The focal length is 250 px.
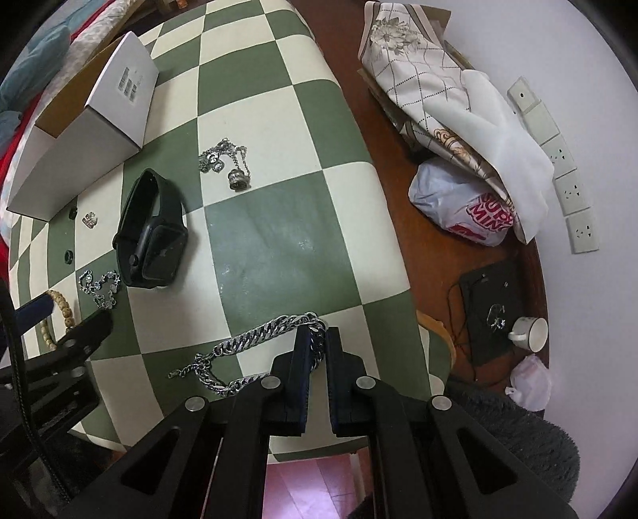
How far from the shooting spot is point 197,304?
0.437 feet

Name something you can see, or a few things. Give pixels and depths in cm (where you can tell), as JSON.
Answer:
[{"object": "white cup", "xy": [528, 333]}, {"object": "plastic bag", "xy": [467, 208], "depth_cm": 43.8}, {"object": "heavy silver curb chain", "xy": [254, 339]}]

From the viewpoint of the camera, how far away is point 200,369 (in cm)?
13.0

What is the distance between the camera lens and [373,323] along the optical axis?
0.129 metres

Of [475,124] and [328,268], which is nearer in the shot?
[328,268]

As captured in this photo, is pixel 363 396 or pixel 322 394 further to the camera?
pixel 322 394

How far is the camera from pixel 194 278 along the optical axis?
13.4 centimetres

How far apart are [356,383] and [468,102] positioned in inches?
22.76

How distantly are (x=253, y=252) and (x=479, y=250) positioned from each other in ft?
2.076

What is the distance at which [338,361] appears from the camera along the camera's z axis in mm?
91

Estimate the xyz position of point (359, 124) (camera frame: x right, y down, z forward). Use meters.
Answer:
(0.120, -0.421, 0.611)

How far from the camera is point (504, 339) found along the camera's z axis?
20.50 inches

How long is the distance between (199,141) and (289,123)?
0.065 metres

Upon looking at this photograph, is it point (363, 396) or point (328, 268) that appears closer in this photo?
point (363, 396)

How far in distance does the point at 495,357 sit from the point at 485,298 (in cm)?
17.7

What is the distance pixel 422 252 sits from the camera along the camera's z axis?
569mm

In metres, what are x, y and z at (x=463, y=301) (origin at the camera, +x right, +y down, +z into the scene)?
(0.374, 0.077, 0.545)

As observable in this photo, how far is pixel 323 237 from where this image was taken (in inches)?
5.26
